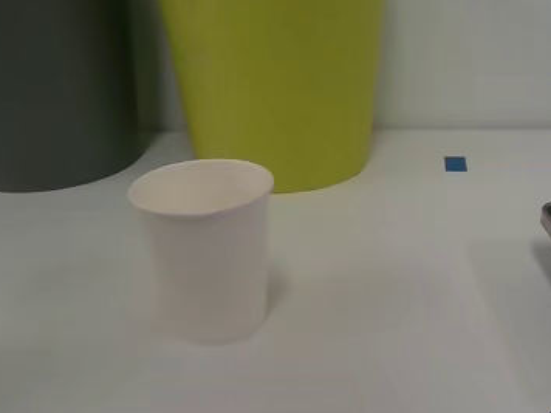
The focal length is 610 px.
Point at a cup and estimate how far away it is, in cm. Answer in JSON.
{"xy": [206, 235], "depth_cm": 28.2}
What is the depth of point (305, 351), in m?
0.317
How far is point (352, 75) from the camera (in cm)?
47.9
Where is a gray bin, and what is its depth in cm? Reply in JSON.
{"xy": [44, 64], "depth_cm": 47.4}
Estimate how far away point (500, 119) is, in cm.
63.3
